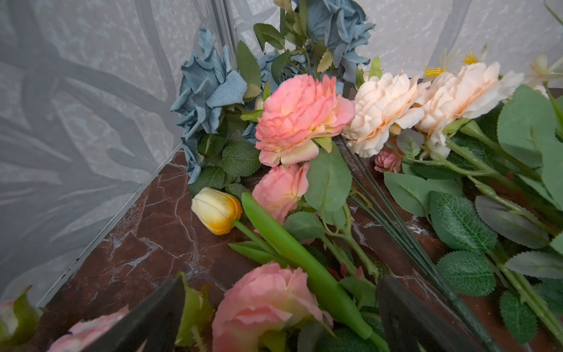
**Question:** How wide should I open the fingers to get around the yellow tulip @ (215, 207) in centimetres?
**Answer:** 4.0

